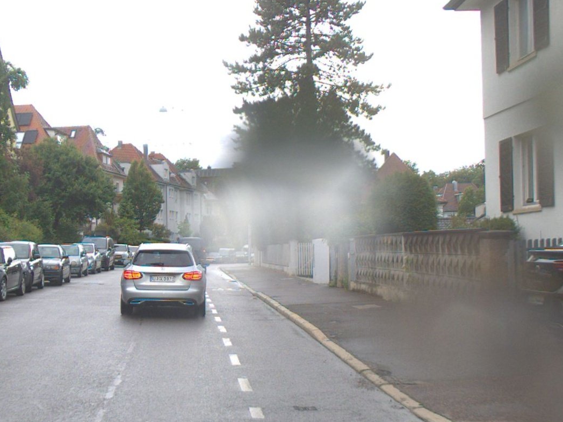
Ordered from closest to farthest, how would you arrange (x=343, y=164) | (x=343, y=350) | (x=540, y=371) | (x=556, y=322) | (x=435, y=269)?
(x=540, y=371) < (x=556, y=322) < (x=343, y=350) < (x=435, y=269) < (x=343, y=164)

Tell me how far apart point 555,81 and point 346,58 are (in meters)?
27.4

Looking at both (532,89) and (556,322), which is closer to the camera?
(556,322)

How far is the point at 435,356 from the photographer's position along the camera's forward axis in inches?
436

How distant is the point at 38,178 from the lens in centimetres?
5653

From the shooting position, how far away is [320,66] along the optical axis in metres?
45.6

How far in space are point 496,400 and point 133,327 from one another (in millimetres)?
9574

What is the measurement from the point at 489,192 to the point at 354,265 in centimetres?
434

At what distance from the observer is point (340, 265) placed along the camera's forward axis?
2693 cm

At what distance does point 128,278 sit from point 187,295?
1.21 meters

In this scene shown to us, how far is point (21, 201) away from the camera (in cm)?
5133

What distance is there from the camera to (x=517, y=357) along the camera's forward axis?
1056cm

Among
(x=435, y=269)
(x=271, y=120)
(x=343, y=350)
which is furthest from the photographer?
(x=271, y=120)

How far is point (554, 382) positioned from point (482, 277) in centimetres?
523

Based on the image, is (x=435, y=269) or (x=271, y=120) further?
(x=271, y=120)

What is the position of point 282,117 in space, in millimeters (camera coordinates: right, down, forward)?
(10, -4421, 43319)

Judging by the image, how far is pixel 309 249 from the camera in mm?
38457

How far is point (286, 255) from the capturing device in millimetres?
41708

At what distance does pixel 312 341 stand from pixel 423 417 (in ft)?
19.7

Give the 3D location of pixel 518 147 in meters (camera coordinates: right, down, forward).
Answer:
(5.35, -1.35, 20.31)

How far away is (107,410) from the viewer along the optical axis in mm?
7846

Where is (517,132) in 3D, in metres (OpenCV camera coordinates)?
(5.36, -1.71, 20.41)
